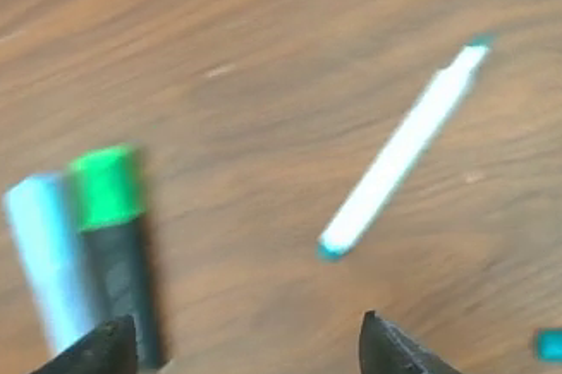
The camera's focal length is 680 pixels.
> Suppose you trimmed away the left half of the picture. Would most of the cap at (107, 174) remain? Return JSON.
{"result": "no"}
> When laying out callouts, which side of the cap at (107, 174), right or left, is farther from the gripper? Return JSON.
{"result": "left"}
